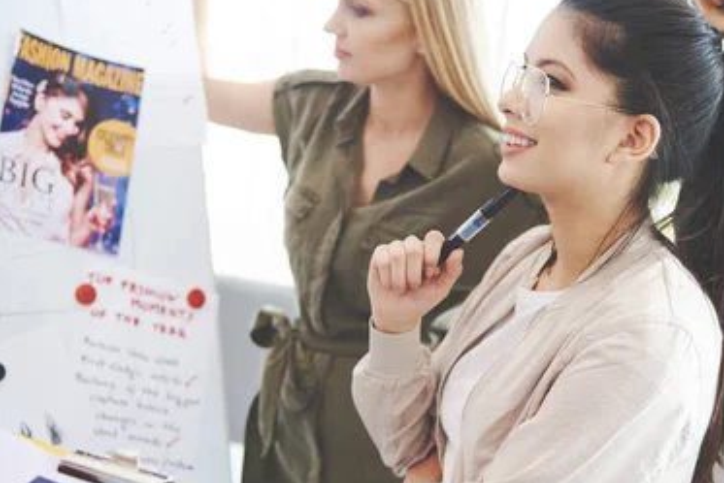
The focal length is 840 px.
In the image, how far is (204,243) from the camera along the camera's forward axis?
130 centimetres

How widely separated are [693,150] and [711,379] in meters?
0.27

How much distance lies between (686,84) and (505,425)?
1.39 ft

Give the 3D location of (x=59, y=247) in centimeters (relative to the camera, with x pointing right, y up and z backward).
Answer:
(-42, -1, -118)

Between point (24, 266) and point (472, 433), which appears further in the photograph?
point (24, 266)

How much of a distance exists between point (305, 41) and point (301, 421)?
2125 mm

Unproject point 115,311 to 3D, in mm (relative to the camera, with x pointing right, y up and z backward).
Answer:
(-353, -100, -1212)

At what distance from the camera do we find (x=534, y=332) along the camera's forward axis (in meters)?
0.92

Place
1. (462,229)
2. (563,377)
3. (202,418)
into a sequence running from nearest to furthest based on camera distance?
(563,377) < (462,229) < (202,418)

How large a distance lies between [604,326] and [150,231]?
0.71m

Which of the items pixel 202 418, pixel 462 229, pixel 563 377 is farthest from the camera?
pixel 202 418

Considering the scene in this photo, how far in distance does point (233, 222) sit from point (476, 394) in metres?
2.58

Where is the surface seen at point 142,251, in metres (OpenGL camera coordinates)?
(-0.32, -0.01, -1.25)

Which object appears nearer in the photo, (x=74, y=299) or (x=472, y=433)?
(x=472, y=433)

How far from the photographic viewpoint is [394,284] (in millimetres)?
1070

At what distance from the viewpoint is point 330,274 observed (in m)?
1.47

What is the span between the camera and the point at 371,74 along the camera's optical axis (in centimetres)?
146

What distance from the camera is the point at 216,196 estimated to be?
3453 millimetres

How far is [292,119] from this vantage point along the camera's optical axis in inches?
64.5

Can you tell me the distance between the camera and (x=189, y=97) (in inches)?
51.3

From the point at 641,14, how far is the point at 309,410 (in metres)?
0.90

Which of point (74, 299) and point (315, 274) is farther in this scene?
point (315, 274)

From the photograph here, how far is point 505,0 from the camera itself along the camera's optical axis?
3430mm
